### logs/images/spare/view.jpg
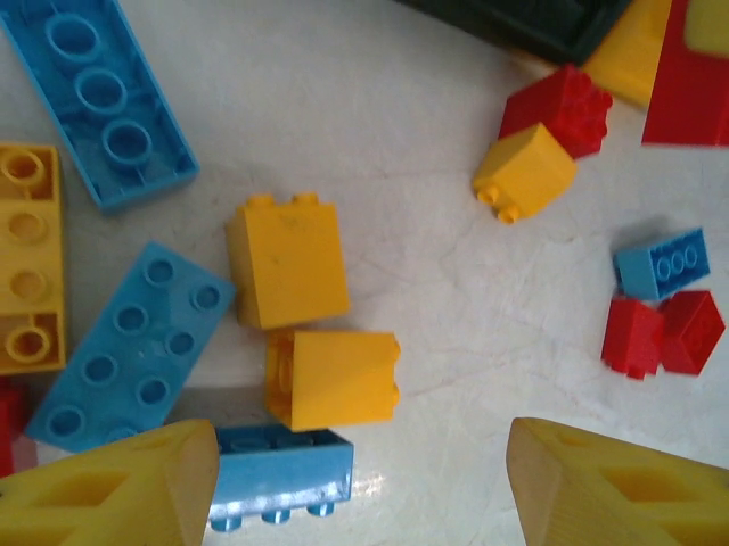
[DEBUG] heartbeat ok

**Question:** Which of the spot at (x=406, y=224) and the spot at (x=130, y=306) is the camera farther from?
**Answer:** spot at (x=406, y=224)

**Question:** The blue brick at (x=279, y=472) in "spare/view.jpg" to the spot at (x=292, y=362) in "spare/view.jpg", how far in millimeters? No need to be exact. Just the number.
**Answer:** 34

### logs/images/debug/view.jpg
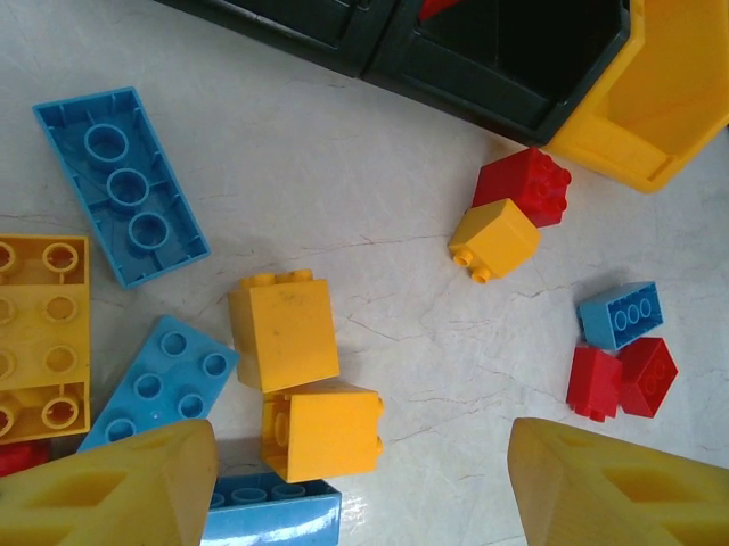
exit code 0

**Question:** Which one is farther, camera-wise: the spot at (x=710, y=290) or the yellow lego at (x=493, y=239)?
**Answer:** spot at (x=710, y=290)

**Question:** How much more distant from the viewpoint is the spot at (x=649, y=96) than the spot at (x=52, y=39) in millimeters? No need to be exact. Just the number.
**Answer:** 152

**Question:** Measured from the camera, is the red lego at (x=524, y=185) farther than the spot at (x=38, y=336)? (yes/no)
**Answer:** Yes

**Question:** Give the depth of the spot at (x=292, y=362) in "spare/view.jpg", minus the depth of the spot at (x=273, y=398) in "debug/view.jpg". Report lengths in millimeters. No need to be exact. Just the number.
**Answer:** -40

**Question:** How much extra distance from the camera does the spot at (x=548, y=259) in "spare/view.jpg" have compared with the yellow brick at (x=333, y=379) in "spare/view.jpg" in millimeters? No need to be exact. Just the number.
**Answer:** 98

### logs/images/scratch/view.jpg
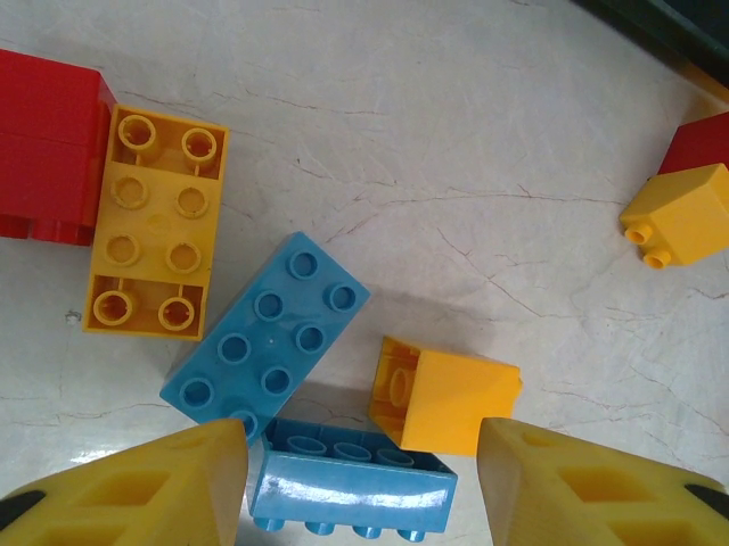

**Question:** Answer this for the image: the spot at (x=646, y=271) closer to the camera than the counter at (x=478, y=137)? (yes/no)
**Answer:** No

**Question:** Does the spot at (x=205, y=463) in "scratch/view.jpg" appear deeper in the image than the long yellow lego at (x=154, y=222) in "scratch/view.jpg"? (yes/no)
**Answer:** No

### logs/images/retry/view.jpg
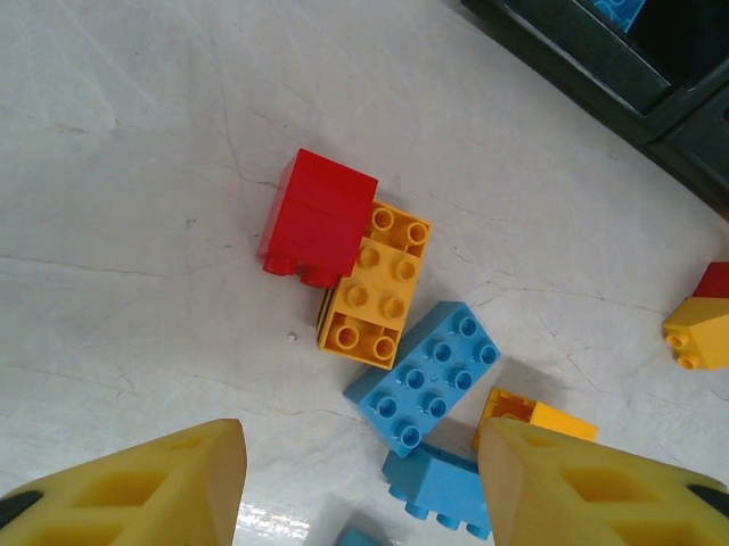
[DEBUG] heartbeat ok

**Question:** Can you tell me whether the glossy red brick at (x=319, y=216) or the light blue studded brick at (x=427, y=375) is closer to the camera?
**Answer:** glossy red brick

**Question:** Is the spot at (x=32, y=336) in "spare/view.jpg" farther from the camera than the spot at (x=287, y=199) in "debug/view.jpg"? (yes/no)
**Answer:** No

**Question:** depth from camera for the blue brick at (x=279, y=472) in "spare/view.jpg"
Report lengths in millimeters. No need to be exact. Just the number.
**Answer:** 140

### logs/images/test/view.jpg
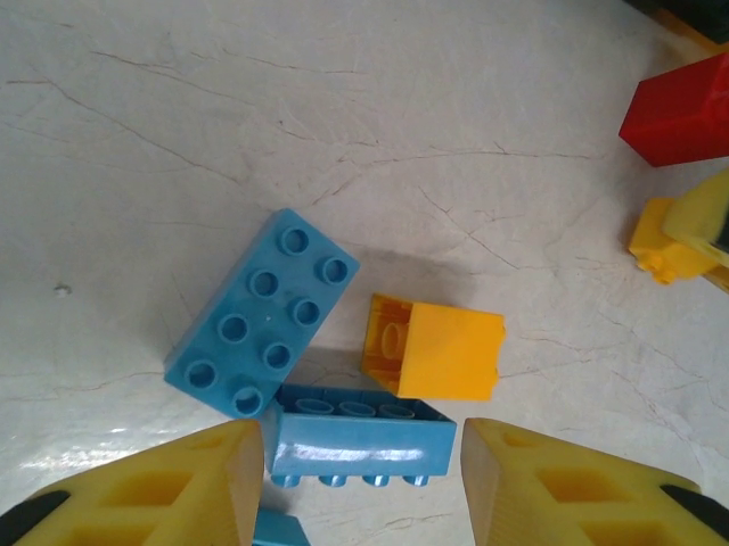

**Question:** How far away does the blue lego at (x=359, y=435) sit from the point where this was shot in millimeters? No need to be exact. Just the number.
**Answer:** 141

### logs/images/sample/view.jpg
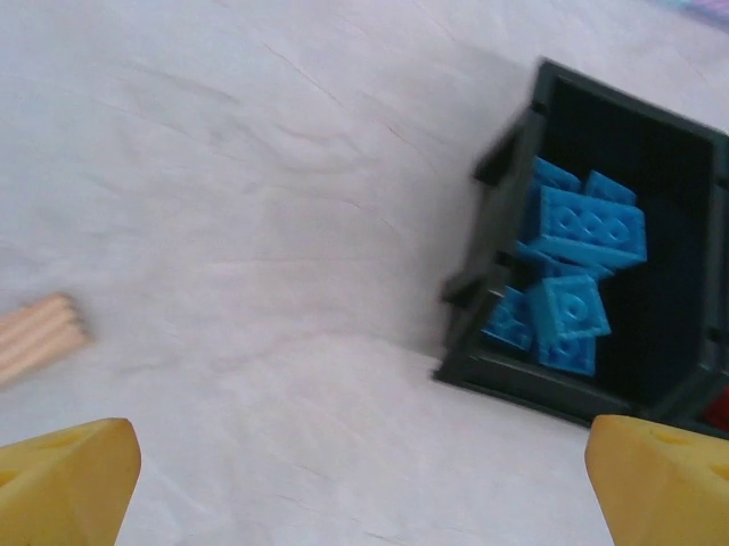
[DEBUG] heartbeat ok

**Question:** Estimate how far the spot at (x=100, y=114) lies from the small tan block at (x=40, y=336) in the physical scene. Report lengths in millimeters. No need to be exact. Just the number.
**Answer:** 141

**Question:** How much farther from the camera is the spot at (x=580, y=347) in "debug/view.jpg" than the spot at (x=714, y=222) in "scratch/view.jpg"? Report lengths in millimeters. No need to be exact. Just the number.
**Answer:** 120

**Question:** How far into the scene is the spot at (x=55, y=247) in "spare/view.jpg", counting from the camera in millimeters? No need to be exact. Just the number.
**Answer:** 125

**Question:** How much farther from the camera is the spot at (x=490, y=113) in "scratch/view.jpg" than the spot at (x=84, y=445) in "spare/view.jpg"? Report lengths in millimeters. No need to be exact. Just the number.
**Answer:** 56

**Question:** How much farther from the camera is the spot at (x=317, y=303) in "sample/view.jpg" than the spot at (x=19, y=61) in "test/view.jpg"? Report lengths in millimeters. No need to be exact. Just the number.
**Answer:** 141

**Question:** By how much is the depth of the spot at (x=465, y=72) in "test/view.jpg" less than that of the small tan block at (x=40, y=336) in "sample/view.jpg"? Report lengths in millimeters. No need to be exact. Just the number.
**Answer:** 41

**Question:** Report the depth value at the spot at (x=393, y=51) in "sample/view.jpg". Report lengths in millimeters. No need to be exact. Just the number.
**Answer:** 327

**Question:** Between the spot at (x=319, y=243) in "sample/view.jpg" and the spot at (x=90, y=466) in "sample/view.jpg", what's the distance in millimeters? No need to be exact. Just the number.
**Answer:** 208

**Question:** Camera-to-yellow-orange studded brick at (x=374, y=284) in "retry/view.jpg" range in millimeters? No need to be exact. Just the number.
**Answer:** 177

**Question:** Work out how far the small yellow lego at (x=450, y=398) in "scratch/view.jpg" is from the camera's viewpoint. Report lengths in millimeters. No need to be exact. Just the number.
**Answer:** 142

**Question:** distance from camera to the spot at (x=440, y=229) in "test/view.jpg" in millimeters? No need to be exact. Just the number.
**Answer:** 183

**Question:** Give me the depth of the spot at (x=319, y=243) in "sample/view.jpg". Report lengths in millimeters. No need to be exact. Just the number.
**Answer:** 277

